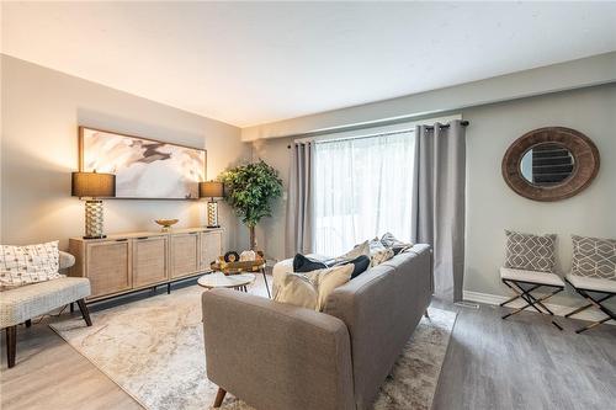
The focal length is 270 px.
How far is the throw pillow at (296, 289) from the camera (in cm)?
147.9
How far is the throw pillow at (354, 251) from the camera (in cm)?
228.4
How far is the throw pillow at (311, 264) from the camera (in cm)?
187.5
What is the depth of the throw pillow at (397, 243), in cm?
272.1
